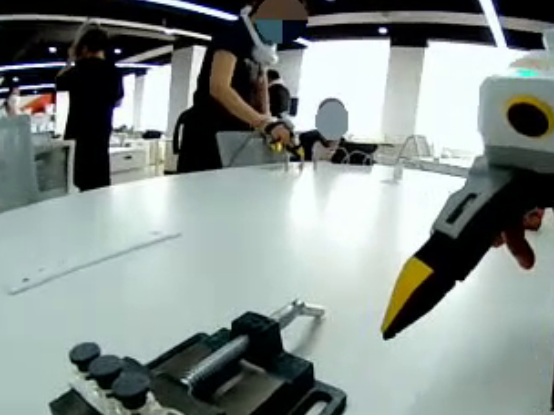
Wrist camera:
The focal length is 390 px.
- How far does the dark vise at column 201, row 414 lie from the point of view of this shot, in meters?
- about 0.155 m
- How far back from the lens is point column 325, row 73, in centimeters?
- about 591.7 cm
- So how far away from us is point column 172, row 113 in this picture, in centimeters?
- about 631.1 cm
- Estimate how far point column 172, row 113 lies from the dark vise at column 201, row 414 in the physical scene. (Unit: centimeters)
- about 663.8 cm
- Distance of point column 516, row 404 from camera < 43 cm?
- yes
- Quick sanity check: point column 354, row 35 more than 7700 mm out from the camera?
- no
